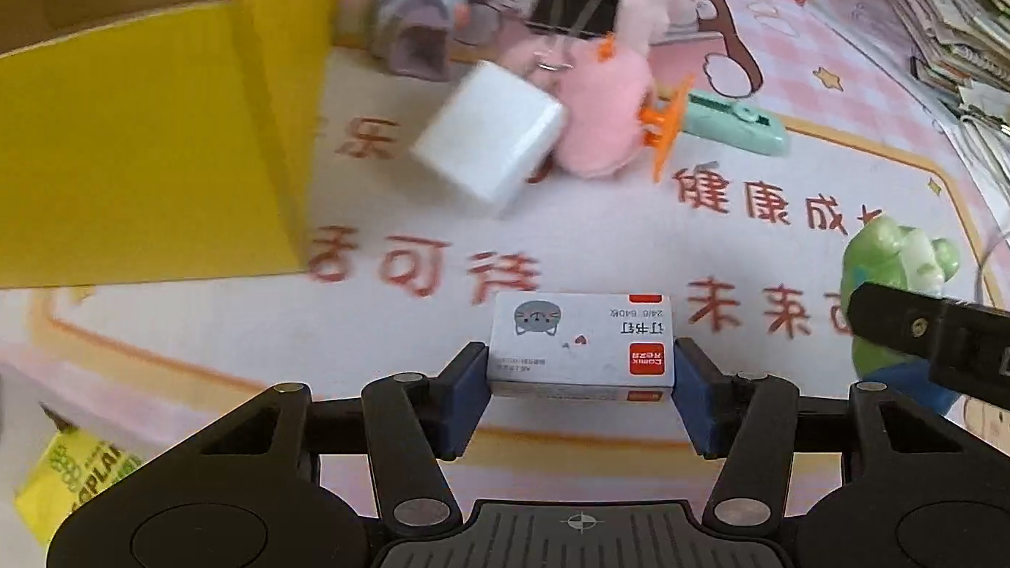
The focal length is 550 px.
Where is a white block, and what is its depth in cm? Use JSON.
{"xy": [487, 138], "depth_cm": 20.8}
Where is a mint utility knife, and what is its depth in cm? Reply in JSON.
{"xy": [736, 125], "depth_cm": 28.2}
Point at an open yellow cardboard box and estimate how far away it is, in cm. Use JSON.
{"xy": [166, 125], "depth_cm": 11.6}
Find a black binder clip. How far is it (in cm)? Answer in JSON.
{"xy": [576, 12], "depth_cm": 24.5}
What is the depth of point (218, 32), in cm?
10.3
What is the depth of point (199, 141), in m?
0.125
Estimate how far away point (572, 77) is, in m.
0.227
